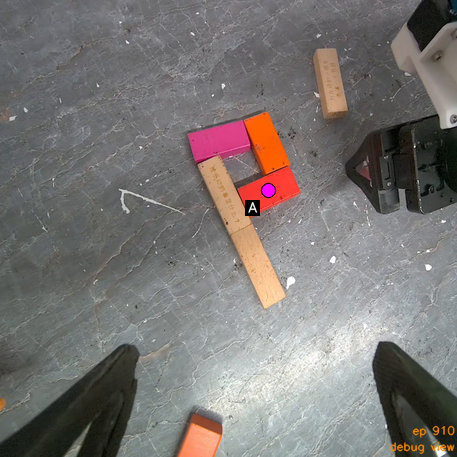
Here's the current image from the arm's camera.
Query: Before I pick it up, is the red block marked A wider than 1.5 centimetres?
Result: yes
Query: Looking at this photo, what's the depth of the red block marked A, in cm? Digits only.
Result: 26.3
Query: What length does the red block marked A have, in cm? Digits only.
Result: 5.9
